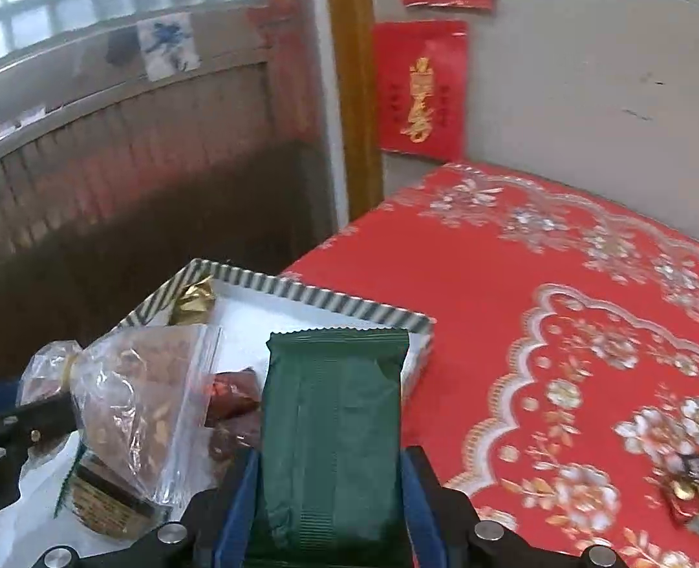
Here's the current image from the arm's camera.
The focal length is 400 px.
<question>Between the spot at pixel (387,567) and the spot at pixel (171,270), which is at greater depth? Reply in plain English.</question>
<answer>The spot at pixel (171,270) sits farther back.</answer>
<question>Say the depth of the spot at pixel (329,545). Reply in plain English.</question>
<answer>The spot at pixel (329,545) sits about 9.3cm away.</answer>
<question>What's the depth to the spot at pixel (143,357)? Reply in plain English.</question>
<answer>The camera is 15.7cm from the spot at pixel (143,357).</answer>
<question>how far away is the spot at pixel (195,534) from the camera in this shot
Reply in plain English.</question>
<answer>Roughly 6.6cm.</answer>
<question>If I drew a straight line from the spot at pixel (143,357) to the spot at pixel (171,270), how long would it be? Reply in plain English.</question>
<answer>That's roughly 39.6cm.</answer>
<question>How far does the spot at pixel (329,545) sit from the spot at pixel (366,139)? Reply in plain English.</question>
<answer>Just about 72.3cm.</answer>
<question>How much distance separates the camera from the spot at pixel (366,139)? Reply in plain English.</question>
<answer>Roughly 72.5cm.</answer>
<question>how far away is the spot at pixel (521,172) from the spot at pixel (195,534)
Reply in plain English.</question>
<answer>About 67.7cm.</answer>
